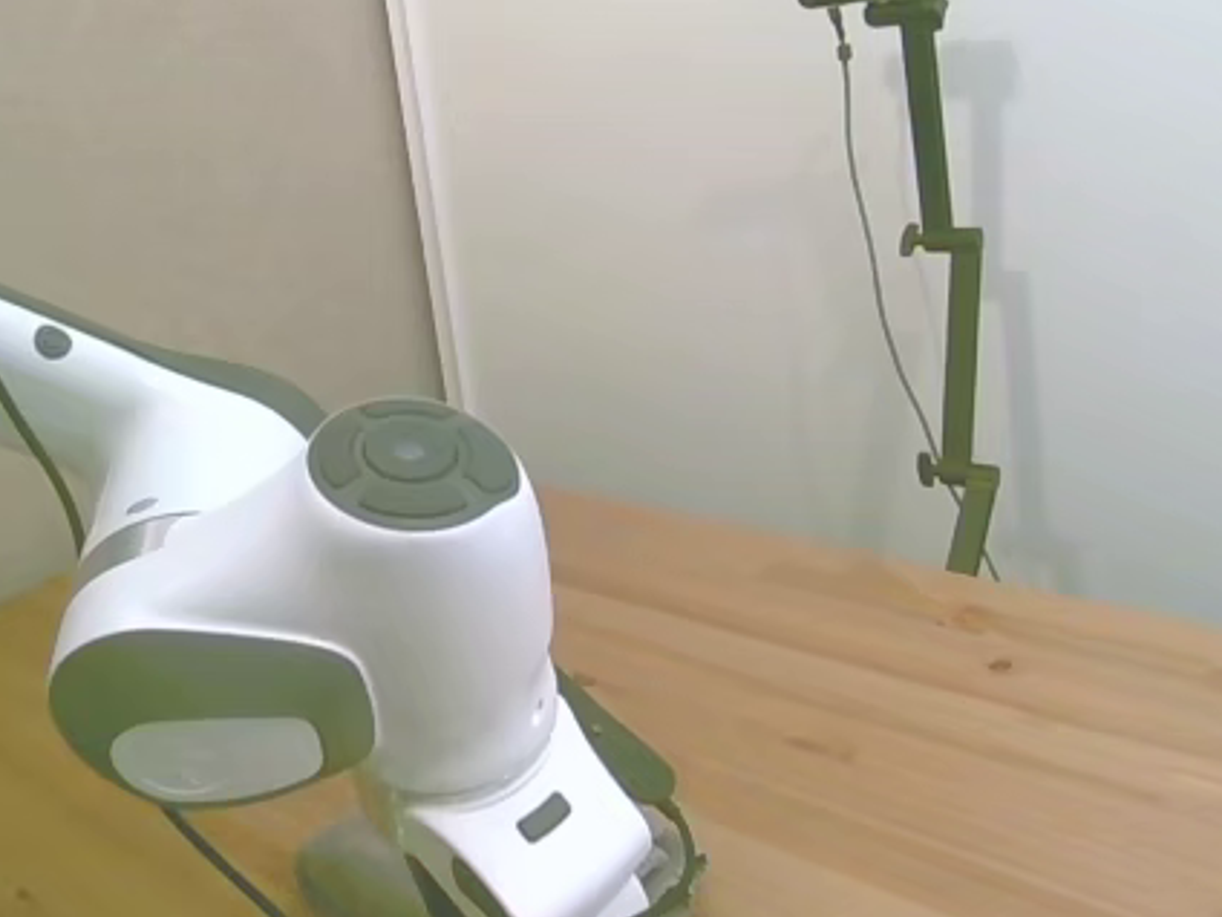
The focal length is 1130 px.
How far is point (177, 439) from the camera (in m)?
0.445
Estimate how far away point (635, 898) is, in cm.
43.2
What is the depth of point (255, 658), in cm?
36.7
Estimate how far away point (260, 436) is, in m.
0.454
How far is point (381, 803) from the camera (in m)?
0.438
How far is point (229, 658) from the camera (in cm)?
36.6
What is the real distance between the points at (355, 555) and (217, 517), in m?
0.058
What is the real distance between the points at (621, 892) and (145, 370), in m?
0.276
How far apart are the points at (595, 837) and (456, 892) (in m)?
0.109
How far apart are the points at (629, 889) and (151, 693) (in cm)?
20.1
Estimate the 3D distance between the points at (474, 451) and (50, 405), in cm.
18.0
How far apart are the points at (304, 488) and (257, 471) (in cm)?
7.1
